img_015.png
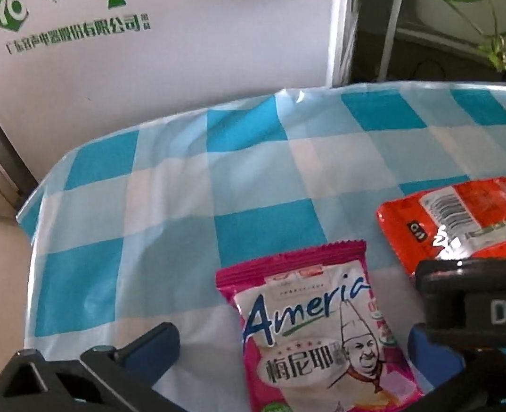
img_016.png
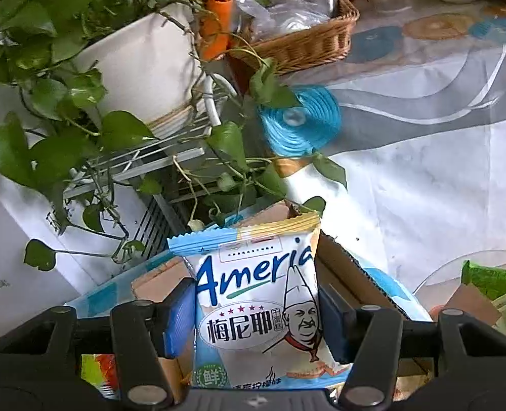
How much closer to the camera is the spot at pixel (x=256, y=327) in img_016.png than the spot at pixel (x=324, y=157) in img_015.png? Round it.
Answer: 4in
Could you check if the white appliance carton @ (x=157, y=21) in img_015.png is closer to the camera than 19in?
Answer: Yes
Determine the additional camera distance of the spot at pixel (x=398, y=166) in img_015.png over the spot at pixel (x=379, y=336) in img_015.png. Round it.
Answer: Approx. 3in
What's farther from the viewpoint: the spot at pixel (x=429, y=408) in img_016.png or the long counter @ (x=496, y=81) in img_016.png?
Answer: The long counter @ (x=496, y=81) in img_016.png
